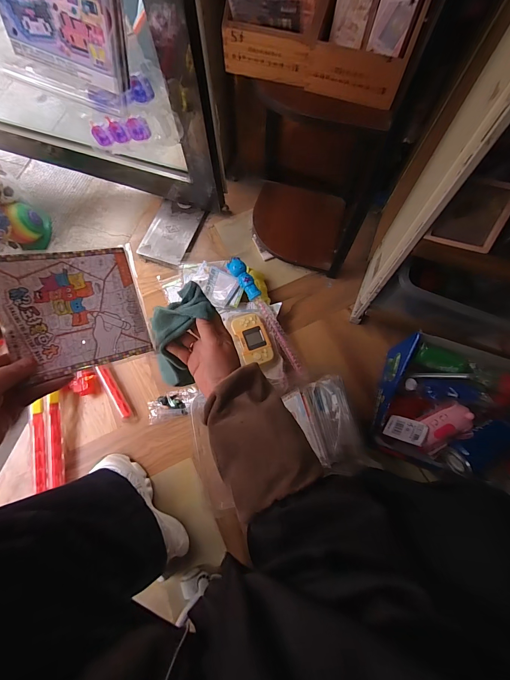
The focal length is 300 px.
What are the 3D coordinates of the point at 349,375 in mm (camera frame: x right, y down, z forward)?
(225, 85, 730)

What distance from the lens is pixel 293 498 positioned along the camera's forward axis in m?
0.312

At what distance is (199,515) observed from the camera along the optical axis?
65.4 centimetres

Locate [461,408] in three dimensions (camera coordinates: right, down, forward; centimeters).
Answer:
(39.2, 13.0, 58.3)

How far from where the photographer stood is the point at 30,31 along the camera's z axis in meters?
0.402

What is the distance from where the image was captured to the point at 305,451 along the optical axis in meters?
0.343

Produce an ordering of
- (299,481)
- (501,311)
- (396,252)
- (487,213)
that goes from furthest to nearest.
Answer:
1. (501,311)
2. (396,252)
3. (487,213)
4. (299,481)

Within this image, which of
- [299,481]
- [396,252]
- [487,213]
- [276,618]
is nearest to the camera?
[276,618]

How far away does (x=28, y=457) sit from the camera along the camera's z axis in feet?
2.245

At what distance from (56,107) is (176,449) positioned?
1.350 meters

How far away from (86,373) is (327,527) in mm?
661

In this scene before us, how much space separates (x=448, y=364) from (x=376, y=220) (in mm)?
440

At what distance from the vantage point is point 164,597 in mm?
601

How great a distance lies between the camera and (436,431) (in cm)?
57.9

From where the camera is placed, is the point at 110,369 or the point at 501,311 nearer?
the point at 501,311

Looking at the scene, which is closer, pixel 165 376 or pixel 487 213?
pixel 487 213

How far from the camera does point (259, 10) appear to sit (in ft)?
1.307

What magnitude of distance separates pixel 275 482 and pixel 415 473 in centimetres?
47.6

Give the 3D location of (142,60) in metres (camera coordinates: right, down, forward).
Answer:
(-0.198, -0.489, 0.531)

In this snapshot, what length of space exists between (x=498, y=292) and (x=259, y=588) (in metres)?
0.585

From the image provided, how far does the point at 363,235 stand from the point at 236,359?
63.8 centimetres

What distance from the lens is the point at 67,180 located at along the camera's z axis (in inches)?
41.20

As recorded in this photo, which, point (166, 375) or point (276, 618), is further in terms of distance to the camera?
point (166, 375)
